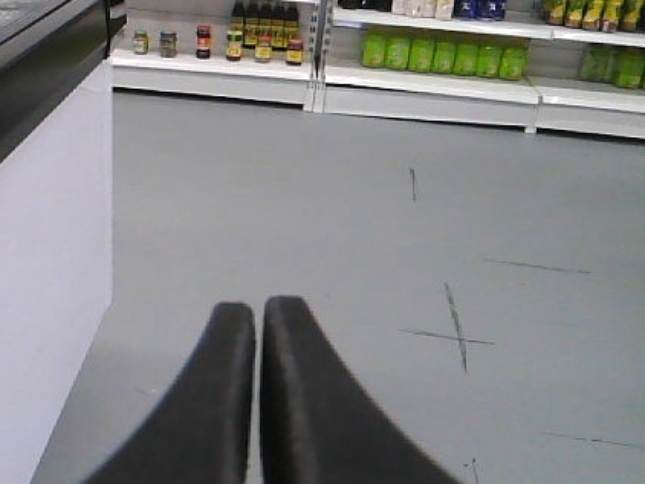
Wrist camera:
### Give the depth of the grey floor at pixel (x=583, y=287) relative to the camera. I need it in feet. Round it. Number only.
7

### Give the depth of pixel (x=621, y=145) relative to the camera. I need it in feet. Round it. Number only.
10

### Give the depth of pixel (x=521, y=63) relative to the camera. I need it in feet. Round it. Number only.
11

### Give the depth of pixel (x=644, y=202) relative to the camera. I need it in feet. Round it. Number only.
9

